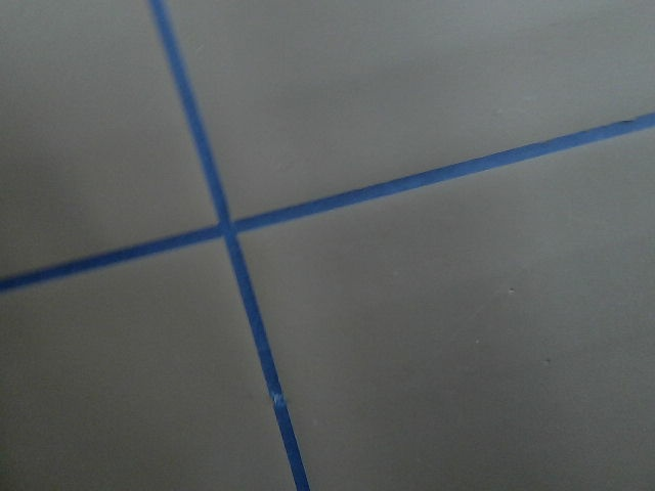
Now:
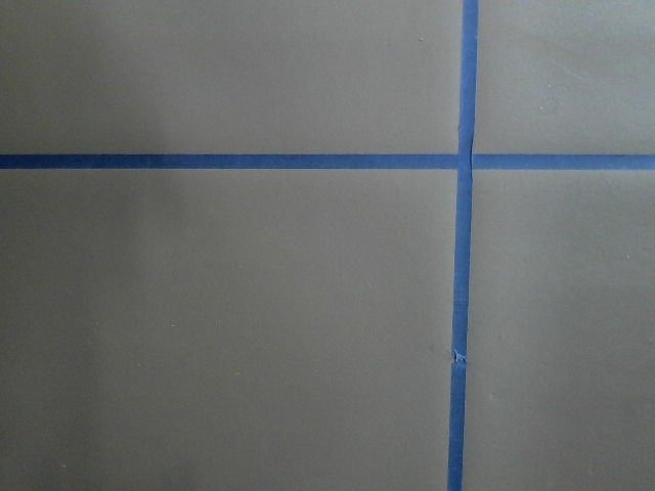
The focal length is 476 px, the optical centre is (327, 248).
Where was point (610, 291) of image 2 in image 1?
[387, 305]
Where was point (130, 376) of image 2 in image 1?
out of view
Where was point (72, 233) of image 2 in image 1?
out of view
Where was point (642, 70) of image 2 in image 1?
[356, 109]
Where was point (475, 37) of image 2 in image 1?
[202, 117]
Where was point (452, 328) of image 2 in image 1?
[264, 375]
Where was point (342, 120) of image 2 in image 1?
[106, 221]
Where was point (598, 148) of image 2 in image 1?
[339, 187]
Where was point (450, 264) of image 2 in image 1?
[244, 321]
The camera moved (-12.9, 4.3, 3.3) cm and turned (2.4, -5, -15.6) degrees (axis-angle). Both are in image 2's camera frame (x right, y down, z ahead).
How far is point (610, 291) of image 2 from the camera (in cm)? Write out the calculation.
In image 1: (387, 305)
Lens distortion: small
Corrected for the turn = (387, 305) rotated by (-2.4, 5, 15.6) degrees = (409, 346)
Shift in x = 409 - 610 = -201 px
Pixels from centre = 409 - 327 = 82 px
Depth = (focal length * move right - pixels from centre * move ahead) / shift = (476 * (-12.9) - 82 * 3.3) / (-201) = (-6140.4 - 270.6) / (-201) = -6411 / (-201) = 31.9 cm
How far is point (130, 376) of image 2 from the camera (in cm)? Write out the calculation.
In image 1: out of view, so can't triangulate
Depth by eye ≈ 34.3 cm
